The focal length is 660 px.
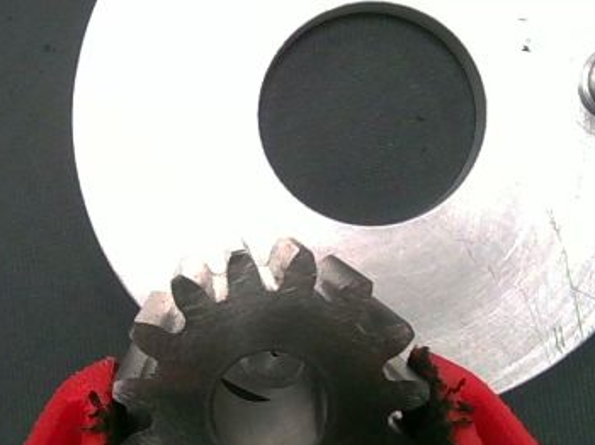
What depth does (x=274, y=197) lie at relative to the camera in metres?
0.146

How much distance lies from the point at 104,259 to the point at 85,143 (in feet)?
0.088

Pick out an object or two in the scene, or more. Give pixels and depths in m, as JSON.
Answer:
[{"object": "dark steel gear", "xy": [267, 398], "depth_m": 0.099}, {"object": "disc", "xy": [543, 252], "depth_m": 0.148}]

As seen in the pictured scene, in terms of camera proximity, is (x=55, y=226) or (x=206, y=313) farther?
(x=55, y=226)

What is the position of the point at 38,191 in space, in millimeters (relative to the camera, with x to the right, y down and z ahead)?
(-61, -7, 148)

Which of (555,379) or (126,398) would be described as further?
(555,379)

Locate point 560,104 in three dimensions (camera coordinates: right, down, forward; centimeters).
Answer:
(5.6, -2.5, 14.9)

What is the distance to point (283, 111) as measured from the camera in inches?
5.96

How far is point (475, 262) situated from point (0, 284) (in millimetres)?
108

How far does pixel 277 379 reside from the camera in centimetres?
10.1

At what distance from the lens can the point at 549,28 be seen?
149 mm

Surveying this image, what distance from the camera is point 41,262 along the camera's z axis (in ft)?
0.483

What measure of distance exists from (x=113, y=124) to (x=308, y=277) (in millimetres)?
77

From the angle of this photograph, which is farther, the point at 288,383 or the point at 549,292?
the point at 549,292

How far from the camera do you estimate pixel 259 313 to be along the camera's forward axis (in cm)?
8.5

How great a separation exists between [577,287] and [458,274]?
0.082ft

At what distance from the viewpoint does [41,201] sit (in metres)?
0.148

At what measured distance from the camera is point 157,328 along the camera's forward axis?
0.272 feet
